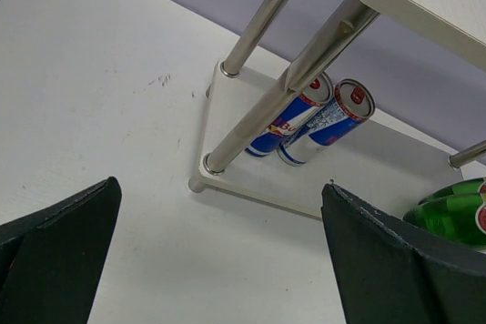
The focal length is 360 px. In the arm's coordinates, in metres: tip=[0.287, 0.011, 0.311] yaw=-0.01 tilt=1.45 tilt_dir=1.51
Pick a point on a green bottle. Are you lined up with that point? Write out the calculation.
Green bottle: pixel (476, 220)
Spot straight below the gripper: (109, 296)
Error right in the picture ~ 0.406 m
Error up in the picture ~ 0.099 m
Picture right, in the arm's axes = (cos(yaw), sin(yaw)) = (cos(-0.01), sin(-0.01)) = (1.000, -0.010)
Picture up, in the arm's axes = (-sin(yaw), cos(yaw)) = (0.010, 1.000)
Move = error right * picture right + error up * picture up = 0.406 * (1.000, -0.010) + 0.099 * (0.010, 1.000) = (0.407, 0.095) m
Target = tip + move = (0.287, 0.011) + (0.407, 0.095) = (0.694, 0.106) m
Distance to move = sqrt(0.407**2 + 0.095**2) = 0.418 m
Lined up (within 0.02 m)? 0.418 >= 0.02, so no
